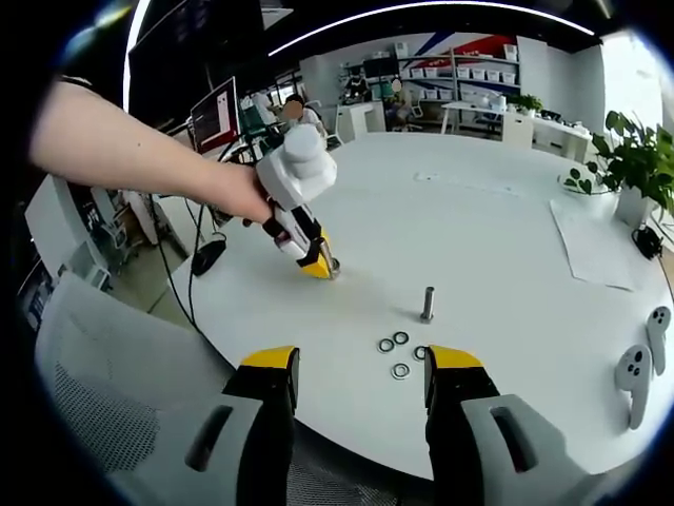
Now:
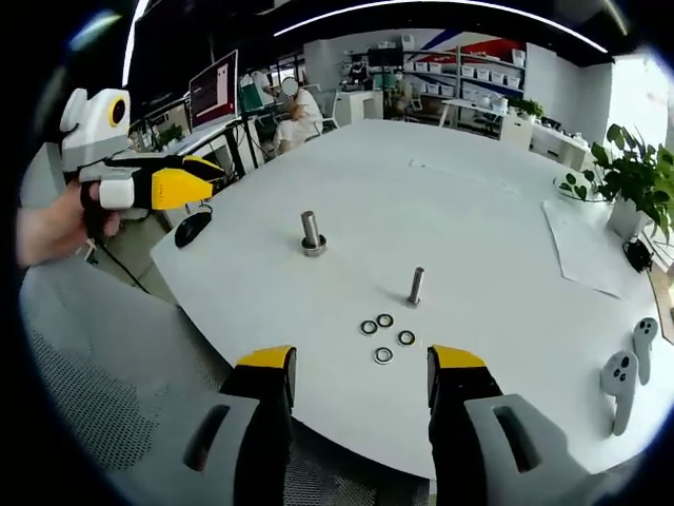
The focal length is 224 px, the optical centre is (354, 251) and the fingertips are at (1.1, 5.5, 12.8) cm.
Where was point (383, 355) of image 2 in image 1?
[400, 370]
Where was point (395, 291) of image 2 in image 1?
[408, 309]
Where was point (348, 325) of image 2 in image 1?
[364, 343]
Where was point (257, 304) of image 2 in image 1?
[276, 329]
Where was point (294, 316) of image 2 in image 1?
[313, 339]
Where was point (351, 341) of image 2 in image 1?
[368, 358]
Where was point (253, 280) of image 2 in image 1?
[271, 307]
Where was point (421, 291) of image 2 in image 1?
[433, 307]
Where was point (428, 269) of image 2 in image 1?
[438, 286]
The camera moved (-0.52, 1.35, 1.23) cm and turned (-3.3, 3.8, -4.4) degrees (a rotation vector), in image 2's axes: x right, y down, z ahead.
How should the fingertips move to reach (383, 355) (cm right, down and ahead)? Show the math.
Match in image 1: (400, 370)
Lens distortion: too large to triangulate
Estimated depth ≈ 21.7 cm
Right of the camera ≈ 3.0 cm
Down from the camera ≈ 11.0 cm
Offset = (right, down, depth) − fingertips = (3.0, 11.0, 21.7) − (1.1, 5.5, 12.8) = (1.9, 5.5, 8.9) cm
Between the fingers? no
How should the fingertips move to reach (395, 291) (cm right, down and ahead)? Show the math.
Match in image 1: (408, 309)
Lens distortion: small
Corrected for the turn = (408, 309) rotated by (3.3, -3.8, 4.4) degrees = (388, 298)
Disparity in x = 388 − 395 = -7 px, too small to triangulate
Estimated depth ≈ 27.6 cm
Right of the camera ≈ 5.2 cm
Down from the camera ≈ 5.1 cm
Offset = (right, down, depth) − fingertips = (5.2, 5.1, 27.6) − (1.1, 5.5, 12.8) = (4.1, -0.4, 14.8) cm
Between the fingers? no
